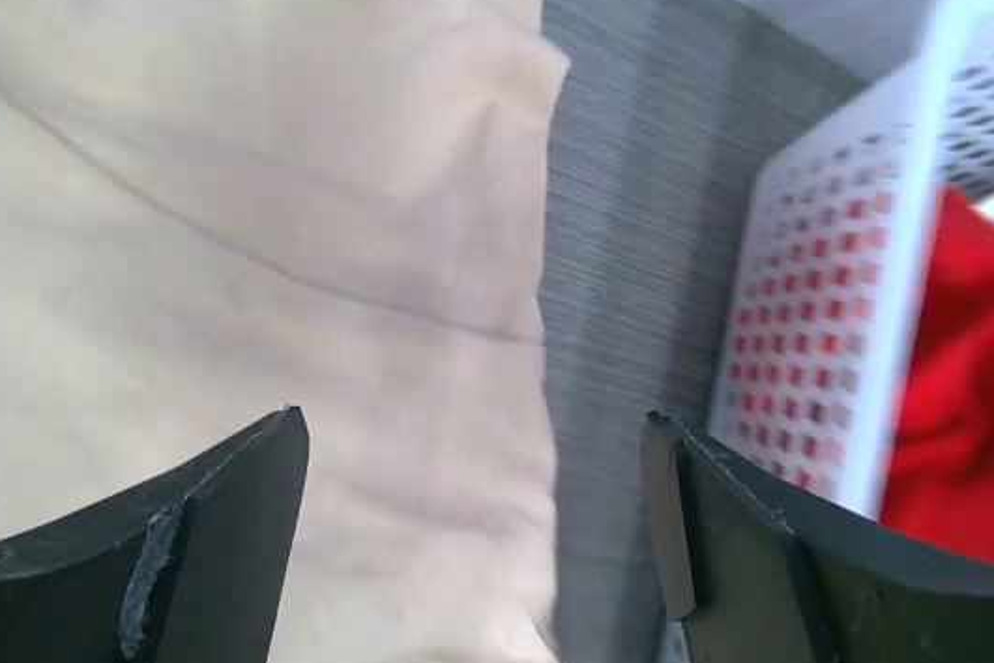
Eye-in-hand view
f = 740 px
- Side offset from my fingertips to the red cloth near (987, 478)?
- 0.150 m to the right
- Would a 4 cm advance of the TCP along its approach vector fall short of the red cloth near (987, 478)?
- No
